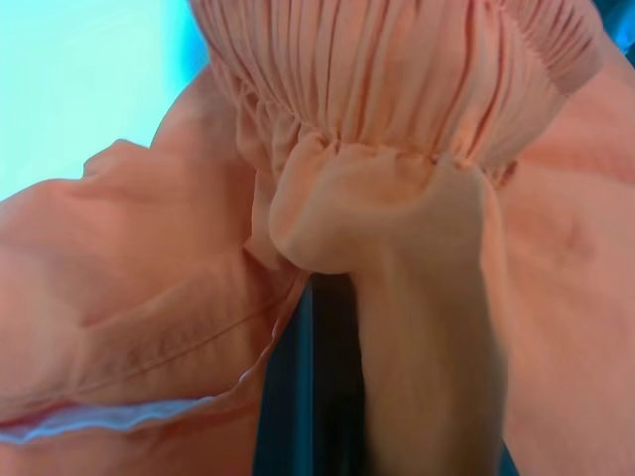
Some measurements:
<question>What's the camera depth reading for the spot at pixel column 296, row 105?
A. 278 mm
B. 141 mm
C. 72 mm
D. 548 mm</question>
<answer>C</answer>
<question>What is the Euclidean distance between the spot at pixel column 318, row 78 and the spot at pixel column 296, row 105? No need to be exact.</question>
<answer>8 mm</answer>
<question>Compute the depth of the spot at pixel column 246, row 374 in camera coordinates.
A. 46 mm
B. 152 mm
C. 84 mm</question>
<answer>C</answer>
